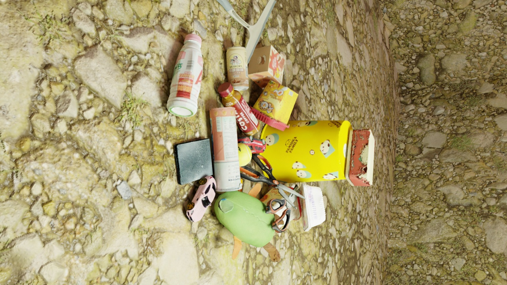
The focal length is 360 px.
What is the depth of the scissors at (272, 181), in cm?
105.6
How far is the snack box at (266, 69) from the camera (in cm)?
114.7
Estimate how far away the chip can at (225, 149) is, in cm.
94.6
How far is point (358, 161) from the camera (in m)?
1.075
